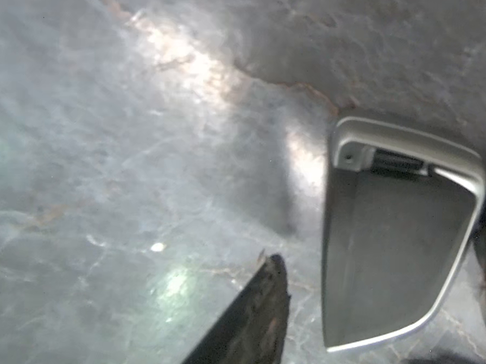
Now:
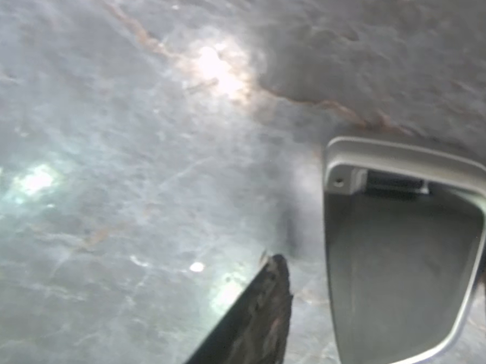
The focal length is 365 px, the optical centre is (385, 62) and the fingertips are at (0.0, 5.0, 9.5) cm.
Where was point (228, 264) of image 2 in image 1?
[191, 245]
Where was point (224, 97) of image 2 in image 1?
[197, 75]
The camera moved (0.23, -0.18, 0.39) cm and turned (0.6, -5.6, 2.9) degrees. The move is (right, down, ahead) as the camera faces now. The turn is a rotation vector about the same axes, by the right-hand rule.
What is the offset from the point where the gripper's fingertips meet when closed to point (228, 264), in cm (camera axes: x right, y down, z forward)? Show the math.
Match in image 1: (191, 245)
Lens distortion: small
With the camera's turn undone = (191, 245) rotated by (-0.6, 5.6, -2.9) degrees = (243, 250)
Parallax in x = 243 - 228 = 15 px
Pixels from centre = 243 - 385 = -142 px
Depth = (focal length × move right - pixels from centre × move ahead) / parallax = (365 × 0.23 - (-142) × 0.39) / 15 = (83.95 - (-55.38)) / 15 = 139.33 / 15 = 9.3 cm
Right of the camera ≈ -4.0 cm
Down from the camera ≈ 4.8 cm
From the fingertips = (right, down, depth) - fingertips = (-4.0, 4.8, 9.3) - (0.0, 5.0, 9.5) = (-4.0, -0.2, -0.2) cm
If I closed now, would that point be between the fingertips? maybe
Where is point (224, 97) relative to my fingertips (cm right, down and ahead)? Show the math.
Match in image 1: (197, 75)
Lens distortion: small
With the camera's turn undone = (197, 75) rotated by (-0.6, 5.6, -2.9) degrees = (241, 86)
Parallax in x = 241 - 224 = 17 px
Pixels from centre = 241 - 385 = -144 px
Depth = (focal length × move right - pixels from centre × move ahead) / parallax = (365 × 0.23 - (-144) × 0.39) / 17 = (83.95 - (-56.16)) / 17 = 140.11 / 17 = 8.2 cm
Right of the camera = (x - centre x) × depth / focal length = (224 - 385) × 8.2 / 365 = -3.6 cm
Down from the camera = (y - centre y) × depth / focal length = (97 - 62) × 8.2 / 365 = 0.8 cm
From the fingertips = (right, down, depth) - fingertips = (-3.6, 0.8, 8.2) - (0.0, 5.0, 9.5) = (-3.6, -4.2, -1.3) cm
If I closed now, would that point be between the fingertips? no
